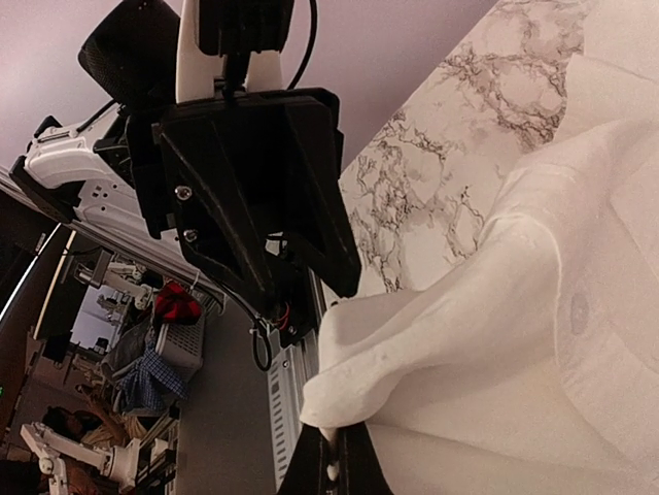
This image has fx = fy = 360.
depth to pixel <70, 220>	0.396 metres
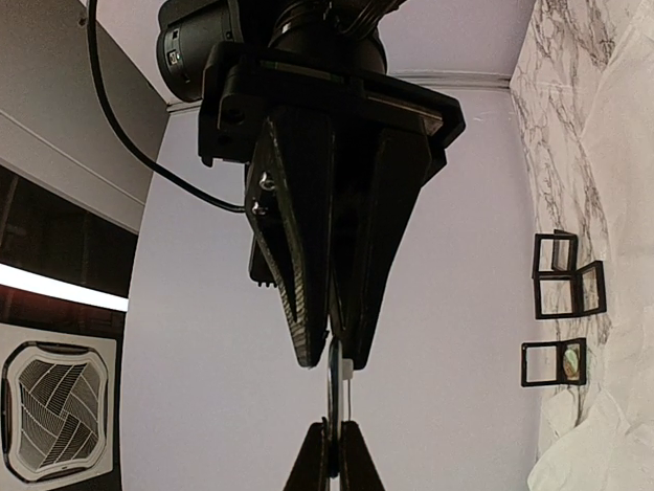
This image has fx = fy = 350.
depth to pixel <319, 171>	0.102 metres
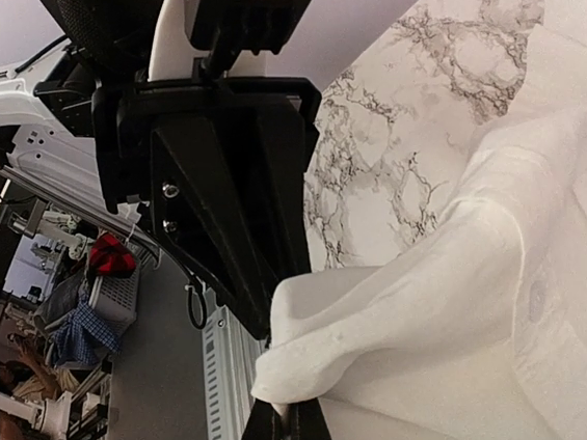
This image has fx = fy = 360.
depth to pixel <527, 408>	0.161 metres
